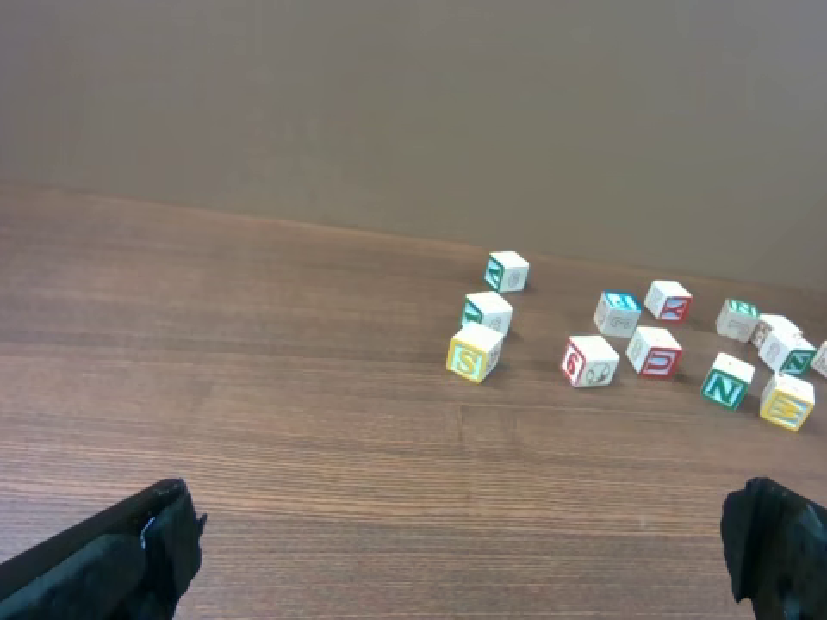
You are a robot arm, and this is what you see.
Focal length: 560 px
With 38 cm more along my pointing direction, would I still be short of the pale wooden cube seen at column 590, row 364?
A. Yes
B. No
B
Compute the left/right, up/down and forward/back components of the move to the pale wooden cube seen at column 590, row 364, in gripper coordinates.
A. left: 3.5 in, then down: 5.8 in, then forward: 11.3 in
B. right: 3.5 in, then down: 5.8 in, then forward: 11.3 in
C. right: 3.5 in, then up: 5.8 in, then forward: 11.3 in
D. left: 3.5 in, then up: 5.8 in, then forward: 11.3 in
B
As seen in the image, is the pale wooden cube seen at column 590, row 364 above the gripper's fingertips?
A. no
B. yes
B
